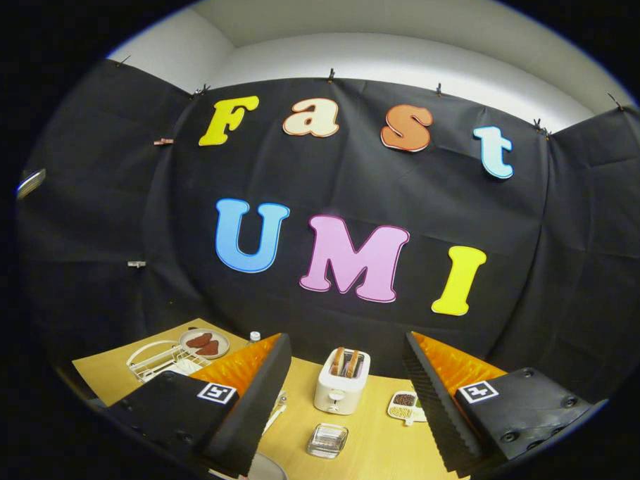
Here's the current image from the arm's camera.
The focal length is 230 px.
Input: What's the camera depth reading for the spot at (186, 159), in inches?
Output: I'd estimate 38.2 inches.
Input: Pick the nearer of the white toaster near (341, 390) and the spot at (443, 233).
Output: Looks like the white toaster near (341, 390).
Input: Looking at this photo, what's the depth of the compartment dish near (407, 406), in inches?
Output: It's 18.9 inches away.
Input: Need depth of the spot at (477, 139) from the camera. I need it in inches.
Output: Roughly 27.3 inches.
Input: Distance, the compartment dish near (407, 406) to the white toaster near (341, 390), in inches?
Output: approx 10.3 inches
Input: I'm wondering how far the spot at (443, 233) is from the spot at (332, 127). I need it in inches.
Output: They're about 24.8 inches apart.
